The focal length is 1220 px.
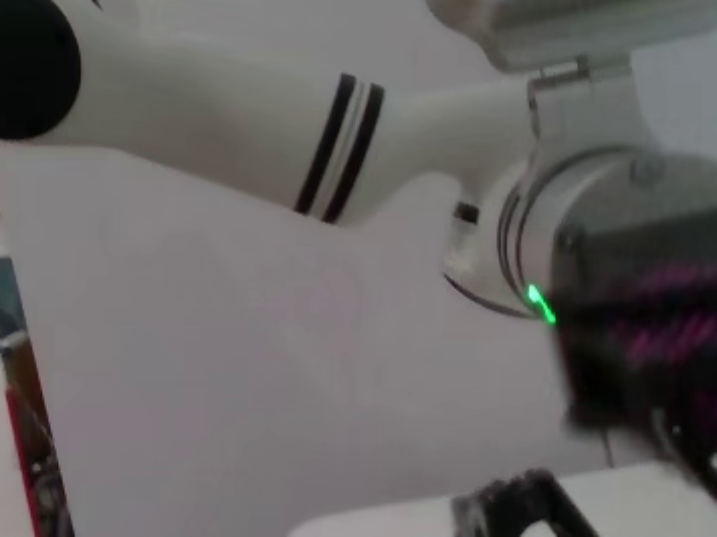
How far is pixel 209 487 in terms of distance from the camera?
2.639ft

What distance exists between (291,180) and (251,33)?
337 mm

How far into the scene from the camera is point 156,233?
2.540 ft

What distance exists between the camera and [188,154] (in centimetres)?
42.7

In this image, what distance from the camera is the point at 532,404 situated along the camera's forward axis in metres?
0.792

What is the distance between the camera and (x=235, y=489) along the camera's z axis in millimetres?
804

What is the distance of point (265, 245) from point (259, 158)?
13.58 inches

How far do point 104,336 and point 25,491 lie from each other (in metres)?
0.715

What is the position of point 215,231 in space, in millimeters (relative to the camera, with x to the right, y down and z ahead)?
(-91, -24, 773)

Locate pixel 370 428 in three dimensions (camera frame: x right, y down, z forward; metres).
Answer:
(0.007, 0.103, 0.796)

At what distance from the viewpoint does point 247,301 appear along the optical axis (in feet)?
2.565

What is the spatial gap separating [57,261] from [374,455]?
24.0 centimetres

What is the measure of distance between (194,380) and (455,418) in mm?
169

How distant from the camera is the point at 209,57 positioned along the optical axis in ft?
1.381

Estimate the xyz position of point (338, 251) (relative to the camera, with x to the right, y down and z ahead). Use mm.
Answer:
(-13, -11, 775)

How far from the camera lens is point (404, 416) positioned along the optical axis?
2.605 ft

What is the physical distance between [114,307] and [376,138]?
0.388m

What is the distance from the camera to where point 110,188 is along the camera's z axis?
0.769 meters
